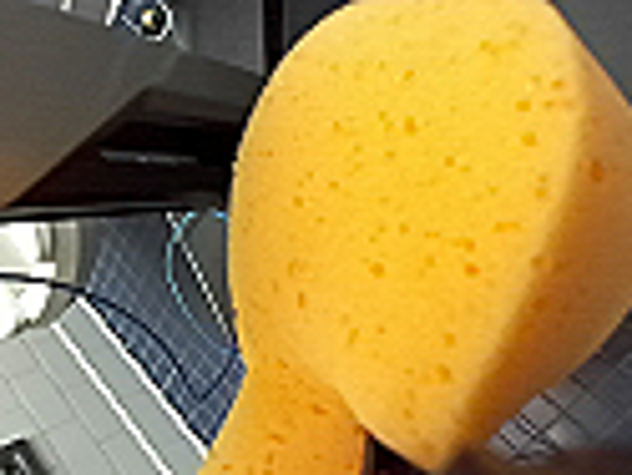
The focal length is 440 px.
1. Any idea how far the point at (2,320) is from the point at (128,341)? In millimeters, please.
582 mm
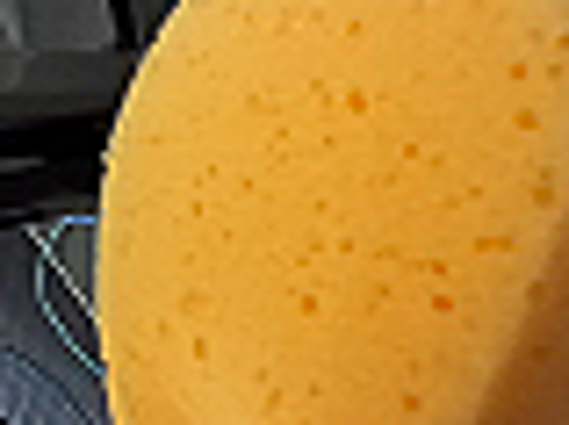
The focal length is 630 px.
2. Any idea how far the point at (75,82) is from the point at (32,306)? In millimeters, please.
906 mm
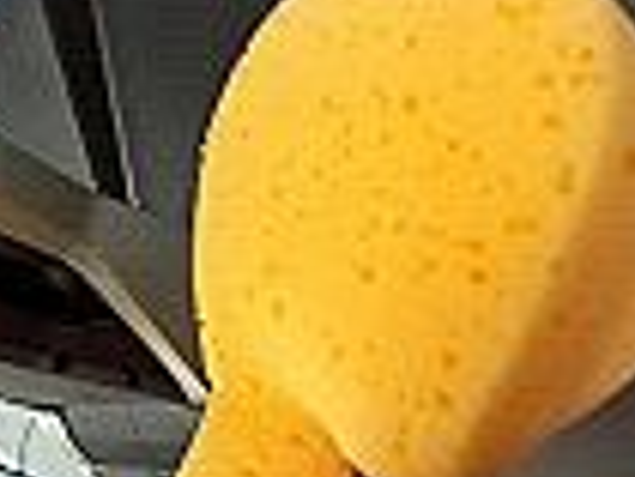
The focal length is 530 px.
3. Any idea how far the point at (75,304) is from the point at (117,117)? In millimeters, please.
226 mm
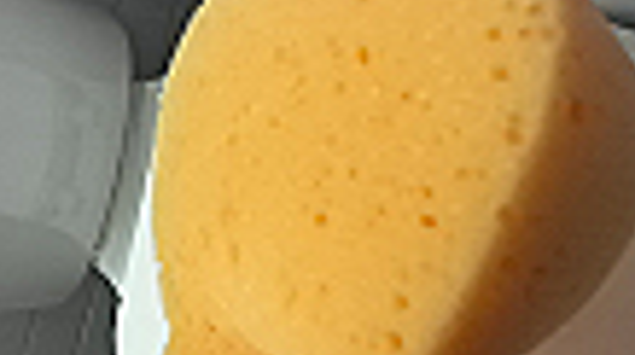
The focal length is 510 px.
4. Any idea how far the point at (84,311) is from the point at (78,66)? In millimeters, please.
446 mm
